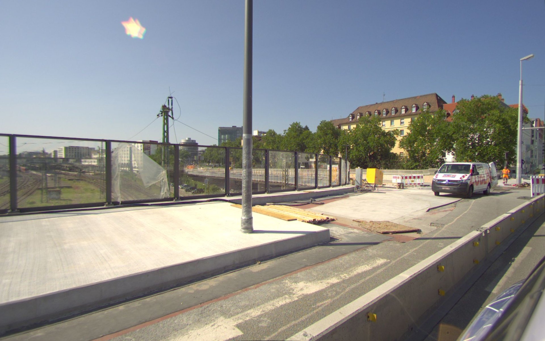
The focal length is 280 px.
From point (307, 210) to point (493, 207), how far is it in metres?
7.14

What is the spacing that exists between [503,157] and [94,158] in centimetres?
6863

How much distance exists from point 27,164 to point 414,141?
7765 centimetres

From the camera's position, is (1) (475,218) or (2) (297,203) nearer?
(1) (475,218)

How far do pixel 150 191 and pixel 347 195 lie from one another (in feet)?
31.5

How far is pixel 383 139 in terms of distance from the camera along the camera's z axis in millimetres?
75817

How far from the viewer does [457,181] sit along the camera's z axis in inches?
603

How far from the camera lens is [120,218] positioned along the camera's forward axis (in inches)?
254

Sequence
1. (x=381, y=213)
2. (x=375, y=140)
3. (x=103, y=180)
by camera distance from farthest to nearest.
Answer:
(x=375, y=140), (x=381, y=213), (x=103, y=180)

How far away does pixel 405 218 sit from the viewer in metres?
8.74

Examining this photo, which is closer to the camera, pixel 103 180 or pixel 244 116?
pixel 244 116

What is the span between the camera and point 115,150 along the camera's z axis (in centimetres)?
815

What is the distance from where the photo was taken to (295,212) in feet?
27.4

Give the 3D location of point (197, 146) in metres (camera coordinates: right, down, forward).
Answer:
(-2.48, -0.71, 9.86)

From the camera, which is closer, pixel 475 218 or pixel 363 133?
pixel 475 218

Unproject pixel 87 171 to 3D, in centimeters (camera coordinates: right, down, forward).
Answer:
(-496, 11, 769)

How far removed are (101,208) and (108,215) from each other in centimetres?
91

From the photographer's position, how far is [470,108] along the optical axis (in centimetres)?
5548

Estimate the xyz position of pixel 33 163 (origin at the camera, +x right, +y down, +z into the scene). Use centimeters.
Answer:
(-583, -10, 697)

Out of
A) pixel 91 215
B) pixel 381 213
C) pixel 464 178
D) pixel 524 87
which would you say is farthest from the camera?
pixel 524 87

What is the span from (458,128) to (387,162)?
19348mm

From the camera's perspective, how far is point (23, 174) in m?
6.89

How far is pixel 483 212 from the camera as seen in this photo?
9.35 meters
